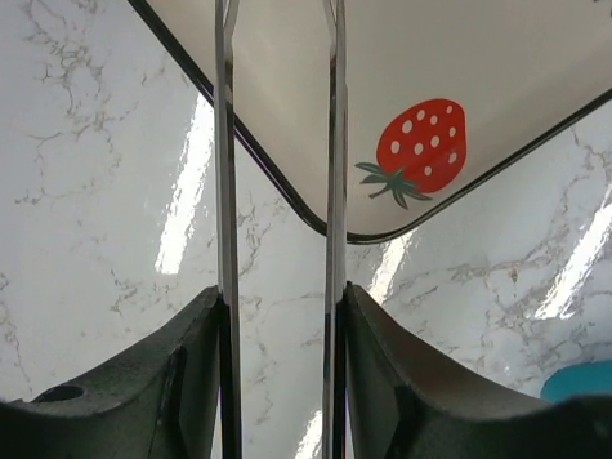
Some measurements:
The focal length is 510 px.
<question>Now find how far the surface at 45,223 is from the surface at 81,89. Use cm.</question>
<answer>About 8 centimeters</answer>
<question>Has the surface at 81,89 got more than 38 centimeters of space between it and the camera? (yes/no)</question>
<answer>No</answer>
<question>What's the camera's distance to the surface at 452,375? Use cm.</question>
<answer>About 8 centimeters</answer>
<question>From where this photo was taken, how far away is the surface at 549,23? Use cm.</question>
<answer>About 25 centimeters</answer>
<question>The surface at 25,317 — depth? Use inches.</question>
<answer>About 12 inches</answer>
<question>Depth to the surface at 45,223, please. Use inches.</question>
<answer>About 11 inches</answer>
